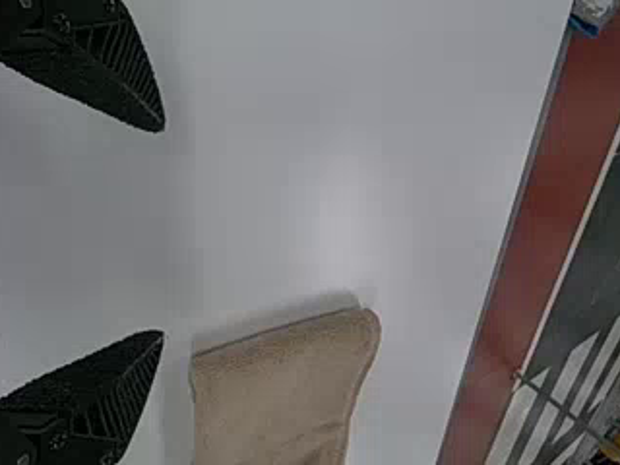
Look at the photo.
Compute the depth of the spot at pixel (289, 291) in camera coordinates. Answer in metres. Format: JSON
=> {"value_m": 0.346}
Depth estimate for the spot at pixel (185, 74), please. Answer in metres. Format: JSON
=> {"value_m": 0.228}
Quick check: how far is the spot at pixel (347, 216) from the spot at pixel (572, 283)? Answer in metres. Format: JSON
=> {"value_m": 3.385}
